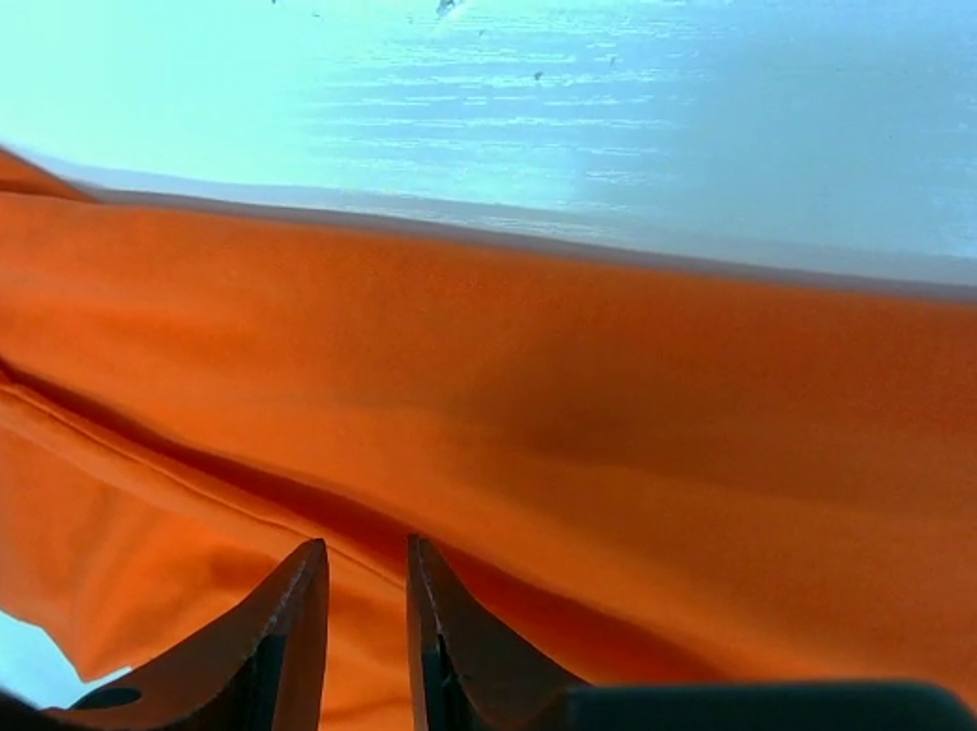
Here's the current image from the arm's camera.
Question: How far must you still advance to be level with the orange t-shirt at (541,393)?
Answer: 0.029 m

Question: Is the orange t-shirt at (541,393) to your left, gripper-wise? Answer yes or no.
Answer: no

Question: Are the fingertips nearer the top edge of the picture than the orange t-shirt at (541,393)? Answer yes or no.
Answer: no

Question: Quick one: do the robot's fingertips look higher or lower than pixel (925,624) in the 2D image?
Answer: higher

